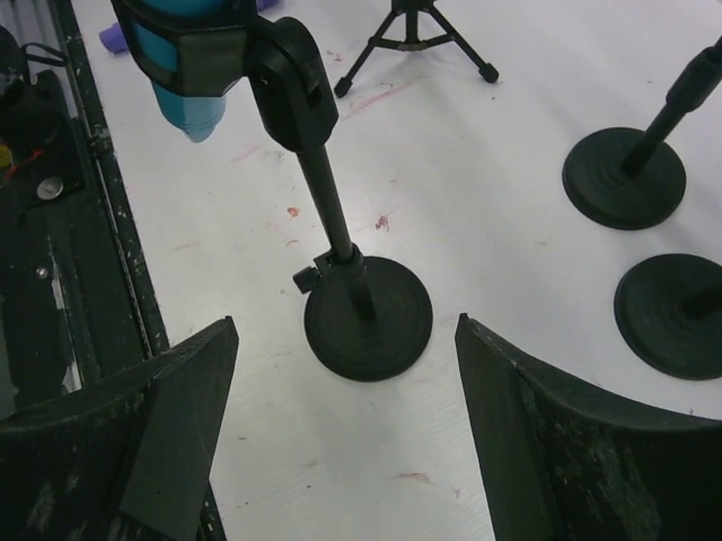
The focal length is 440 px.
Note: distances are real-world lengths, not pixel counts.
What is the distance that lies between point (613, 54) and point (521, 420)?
0.547 m

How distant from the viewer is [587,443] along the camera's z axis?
0.064 metres

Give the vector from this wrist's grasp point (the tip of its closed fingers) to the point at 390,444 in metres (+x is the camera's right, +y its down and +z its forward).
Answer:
(0.028, 0.122, 0.216)

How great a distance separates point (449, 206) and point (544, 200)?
3.65 inches

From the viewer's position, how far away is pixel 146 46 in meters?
0.132

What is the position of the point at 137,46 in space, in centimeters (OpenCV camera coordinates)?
(-7.0, -7.0, 13.6)

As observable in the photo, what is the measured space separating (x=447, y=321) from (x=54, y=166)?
47.2cm

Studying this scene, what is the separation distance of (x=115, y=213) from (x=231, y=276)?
0.164 meters

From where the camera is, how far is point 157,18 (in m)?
0.121

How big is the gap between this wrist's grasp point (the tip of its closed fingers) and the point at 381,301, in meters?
0.255

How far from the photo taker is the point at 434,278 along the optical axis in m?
0.415

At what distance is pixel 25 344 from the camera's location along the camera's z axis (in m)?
0.428

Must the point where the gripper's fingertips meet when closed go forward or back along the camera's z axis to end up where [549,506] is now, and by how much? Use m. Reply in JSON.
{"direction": "back", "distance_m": 0.071}

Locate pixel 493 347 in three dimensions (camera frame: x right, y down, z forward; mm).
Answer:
(33, 19, 114)

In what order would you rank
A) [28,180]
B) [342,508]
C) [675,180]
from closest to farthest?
[342,508], [675,180], [28,180]

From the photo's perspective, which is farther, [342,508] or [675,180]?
[675,180]

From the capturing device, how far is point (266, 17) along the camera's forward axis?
1.856 ft

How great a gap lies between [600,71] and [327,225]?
43.2cm

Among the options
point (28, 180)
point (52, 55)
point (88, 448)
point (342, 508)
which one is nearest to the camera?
point (88, 448)

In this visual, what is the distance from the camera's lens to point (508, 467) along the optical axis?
0.099 m

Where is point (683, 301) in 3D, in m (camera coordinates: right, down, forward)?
(0.268, 0.024, 0.368)

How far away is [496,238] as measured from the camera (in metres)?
0.424

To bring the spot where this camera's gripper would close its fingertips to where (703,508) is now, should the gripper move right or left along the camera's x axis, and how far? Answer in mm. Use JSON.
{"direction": "right", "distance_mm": 43}

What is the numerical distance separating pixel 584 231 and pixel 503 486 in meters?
0.373

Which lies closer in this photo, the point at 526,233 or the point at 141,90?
the point at 526,233

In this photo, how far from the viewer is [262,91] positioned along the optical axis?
0.449 feet

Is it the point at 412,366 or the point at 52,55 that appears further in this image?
the point at 52,55
